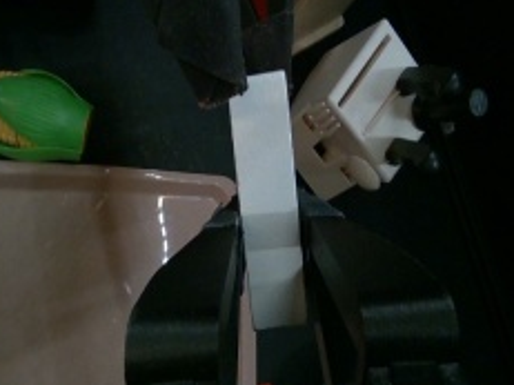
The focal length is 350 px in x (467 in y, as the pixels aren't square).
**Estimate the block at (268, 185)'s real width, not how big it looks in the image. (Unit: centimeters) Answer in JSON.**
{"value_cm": 1.9}

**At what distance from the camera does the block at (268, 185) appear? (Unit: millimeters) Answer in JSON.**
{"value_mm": 118}

